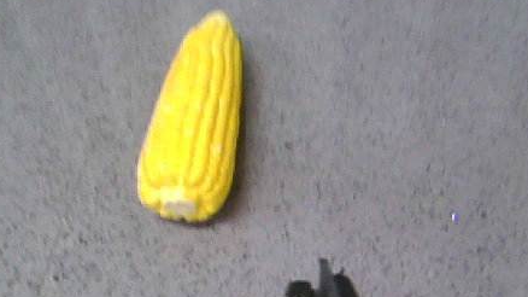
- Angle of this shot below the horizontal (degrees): 45
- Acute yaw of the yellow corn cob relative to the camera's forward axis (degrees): 9
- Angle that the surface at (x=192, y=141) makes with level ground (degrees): 11
